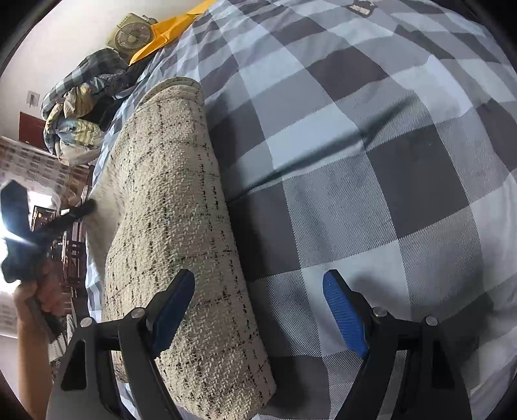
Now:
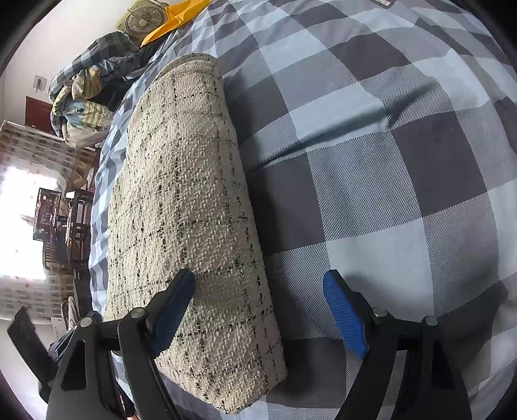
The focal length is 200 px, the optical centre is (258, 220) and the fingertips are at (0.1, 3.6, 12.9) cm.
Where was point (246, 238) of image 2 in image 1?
[231, 270]
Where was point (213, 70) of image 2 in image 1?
[196, 97]
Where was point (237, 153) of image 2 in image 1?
[220, 186]
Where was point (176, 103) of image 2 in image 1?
[163, 131]
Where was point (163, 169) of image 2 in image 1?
[152, 206]
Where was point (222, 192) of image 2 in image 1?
[208, 228]
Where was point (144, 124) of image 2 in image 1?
[131, 152]
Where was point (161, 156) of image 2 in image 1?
[149, 191]
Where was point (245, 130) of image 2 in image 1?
[226, 158]
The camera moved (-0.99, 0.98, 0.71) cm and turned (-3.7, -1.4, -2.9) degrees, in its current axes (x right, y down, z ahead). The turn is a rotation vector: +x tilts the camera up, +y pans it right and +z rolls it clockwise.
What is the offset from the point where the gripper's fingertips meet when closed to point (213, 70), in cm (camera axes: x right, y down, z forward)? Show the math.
Same point in image 1: (196, 97)
Lens distortion: too large to triangulate
Depth ≈ 16.4 cm
Right of the camera ≈ -4.8 cm
Down from the camera ≈ -16.0 cm
Offset = (right, down, depth) − fingertips = (-4.8, -16.0, 16.4) − (0.1, 3.6, 12.9) = (-4.9, -19.6, 3.5) cm
Between the fingers? no
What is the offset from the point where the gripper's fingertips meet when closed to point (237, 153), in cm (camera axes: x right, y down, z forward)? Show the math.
Same point in image 1: (220, 186)
Lens distortion: too large to triangulate
Depth ≈ 13.7 cm
Right of the camera ≈ -1.5 cm
Down from the camera ≈ -4.8 cm
Offset = (right, down, depth) − fingertips = (-1.5, -4.8, 13.7) − (0.1, 3.6, 12.9) = (-1.6, -8.4, 0.8) cm
Between the fingers? no
